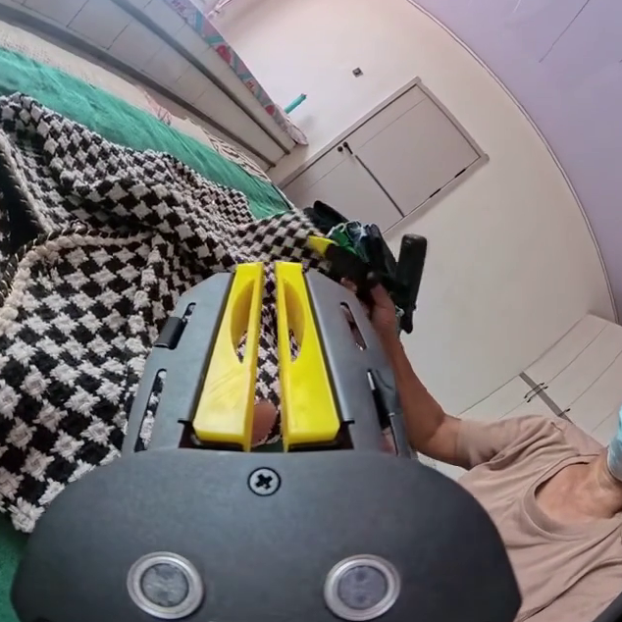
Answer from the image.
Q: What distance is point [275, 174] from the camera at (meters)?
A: 2.616 meters
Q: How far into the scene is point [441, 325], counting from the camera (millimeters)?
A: 2677 millimeters
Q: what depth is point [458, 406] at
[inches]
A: 112.1 inches
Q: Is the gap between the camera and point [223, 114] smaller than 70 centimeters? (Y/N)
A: N
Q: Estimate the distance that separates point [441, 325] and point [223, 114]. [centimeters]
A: 269.4 centimeters
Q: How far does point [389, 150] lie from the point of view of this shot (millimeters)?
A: 2352 millimeters
